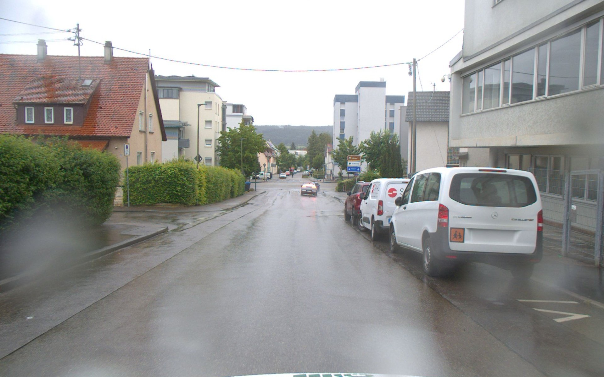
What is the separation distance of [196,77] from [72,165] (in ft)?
216

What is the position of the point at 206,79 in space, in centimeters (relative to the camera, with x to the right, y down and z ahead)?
(-1508, -1517, 7634)

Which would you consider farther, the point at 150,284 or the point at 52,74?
the point at 52,74

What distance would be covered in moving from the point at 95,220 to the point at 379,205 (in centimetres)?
834

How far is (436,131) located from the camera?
48.1 m

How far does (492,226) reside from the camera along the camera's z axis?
27.8 feet

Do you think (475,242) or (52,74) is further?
(52,74)

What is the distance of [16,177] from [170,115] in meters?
66.6

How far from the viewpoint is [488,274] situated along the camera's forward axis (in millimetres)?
8362

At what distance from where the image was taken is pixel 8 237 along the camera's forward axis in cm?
1069

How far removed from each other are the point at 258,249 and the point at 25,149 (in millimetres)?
5584

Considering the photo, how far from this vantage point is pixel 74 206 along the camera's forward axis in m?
13.4

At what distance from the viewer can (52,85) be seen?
32.6 m

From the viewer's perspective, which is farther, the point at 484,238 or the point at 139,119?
the point at 139,119

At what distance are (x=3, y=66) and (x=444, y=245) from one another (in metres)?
35.1

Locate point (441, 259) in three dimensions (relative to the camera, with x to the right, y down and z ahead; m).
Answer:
(2.31, 1.21, 8.75)

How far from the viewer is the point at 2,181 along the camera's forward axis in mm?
9971

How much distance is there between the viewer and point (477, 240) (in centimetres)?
850

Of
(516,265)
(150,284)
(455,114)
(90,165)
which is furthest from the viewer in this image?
(455,114)

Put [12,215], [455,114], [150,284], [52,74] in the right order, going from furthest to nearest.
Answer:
[52,74] > [455,114] > [12,215] > [150,284]

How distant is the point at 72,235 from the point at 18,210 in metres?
2.84

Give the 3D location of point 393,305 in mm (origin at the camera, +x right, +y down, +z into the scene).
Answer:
(2408, 3184, 14147)

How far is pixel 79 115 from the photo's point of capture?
31057mm
